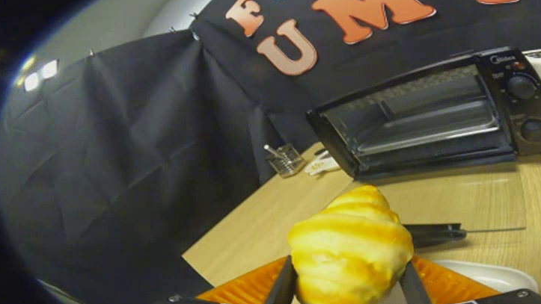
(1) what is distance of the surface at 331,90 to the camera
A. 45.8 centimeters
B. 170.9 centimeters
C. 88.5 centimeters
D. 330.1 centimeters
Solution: C
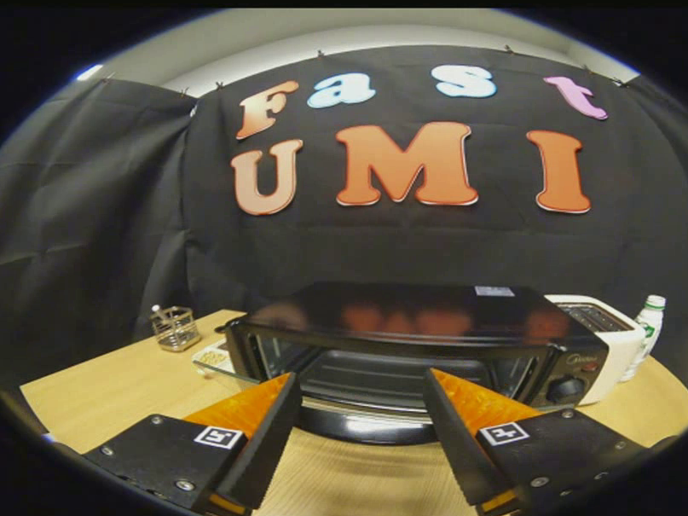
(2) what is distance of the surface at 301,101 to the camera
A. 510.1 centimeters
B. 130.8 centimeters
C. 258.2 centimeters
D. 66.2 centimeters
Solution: D
